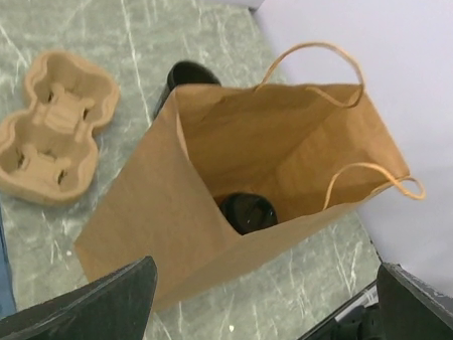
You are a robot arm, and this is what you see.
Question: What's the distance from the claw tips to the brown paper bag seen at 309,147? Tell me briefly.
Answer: 401 millimeters.

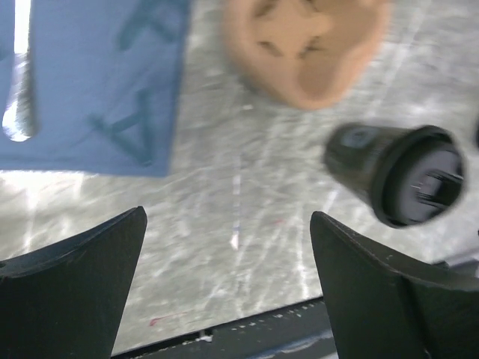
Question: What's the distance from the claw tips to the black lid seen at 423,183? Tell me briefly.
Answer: 170 millimeters.

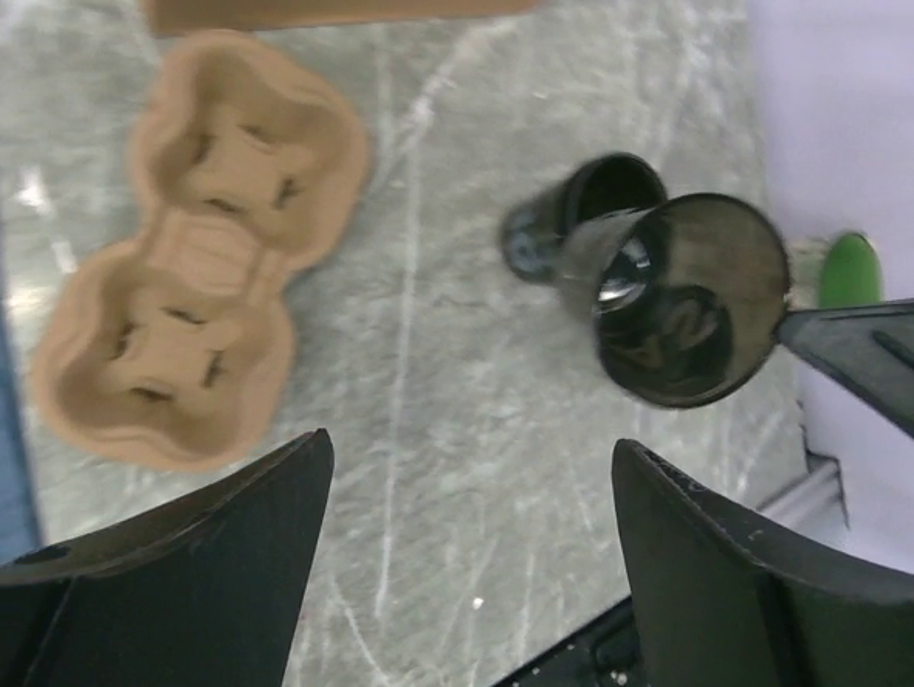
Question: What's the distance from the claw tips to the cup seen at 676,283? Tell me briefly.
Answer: 182 millimeters.

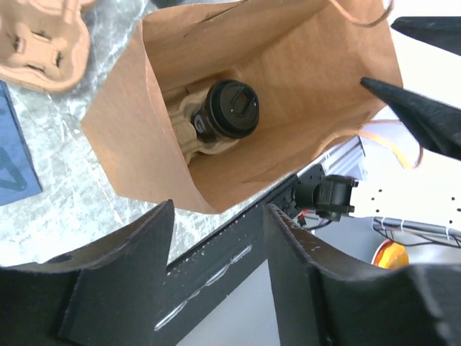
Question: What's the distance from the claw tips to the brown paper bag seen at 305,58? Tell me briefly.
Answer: 302 millimeters.

